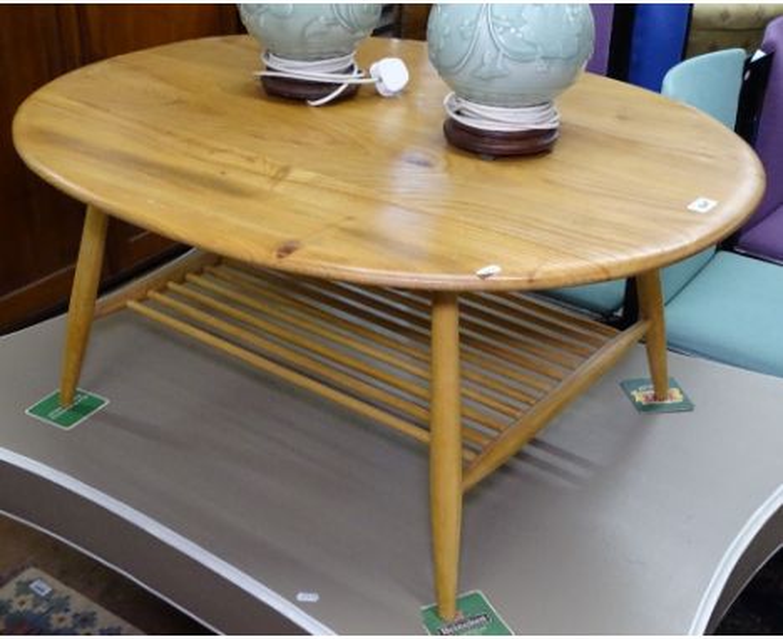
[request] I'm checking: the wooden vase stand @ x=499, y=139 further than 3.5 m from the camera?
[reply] no
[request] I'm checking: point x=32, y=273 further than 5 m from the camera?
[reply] no
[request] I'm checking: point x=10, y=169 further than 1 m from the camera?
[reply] yes
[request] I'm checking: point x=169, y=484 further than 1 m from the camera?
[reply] yes
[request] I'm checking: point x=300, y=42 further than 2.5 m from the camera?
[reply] no
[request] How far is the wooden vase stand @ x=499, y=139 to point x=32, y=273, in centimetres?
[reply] around 117.8 cm
